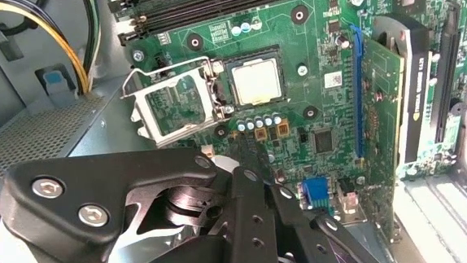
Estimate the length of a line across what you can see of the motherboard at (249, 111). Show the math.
Actual size ≈ 25.3 cm
Edge pixels: (133, 111), (464, 111)
Apparent size = 464 - 133 = 331 px
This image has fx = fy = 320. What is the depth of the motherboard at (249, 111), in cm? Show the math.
Depth = focal length × actual size / apparent size = 320 × 25.3 / 331 = 24.5 cm
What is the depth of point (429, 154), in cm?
28.2
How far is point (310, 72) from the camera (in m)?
0.24
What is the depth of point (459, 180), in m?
0.28
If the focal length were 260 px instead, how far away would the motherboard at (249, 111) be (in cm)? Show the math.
Depth = focal length × actual size / apparent size = 260 × 25.3 / 331 = 19.9 cm
